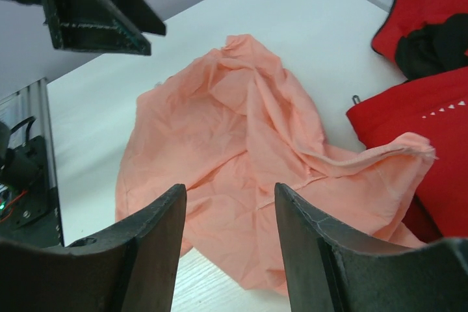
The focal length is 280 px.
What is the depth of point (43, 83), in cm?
69.9
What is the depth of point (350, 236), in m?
0.078
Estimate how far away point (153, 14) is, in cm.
33.3
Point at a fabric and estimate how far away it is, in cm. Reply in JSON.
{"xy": [449, 106], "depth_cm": 29.1}
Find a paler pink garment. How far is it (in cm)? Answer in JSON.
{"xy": [227, 136], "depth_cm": 41.4}
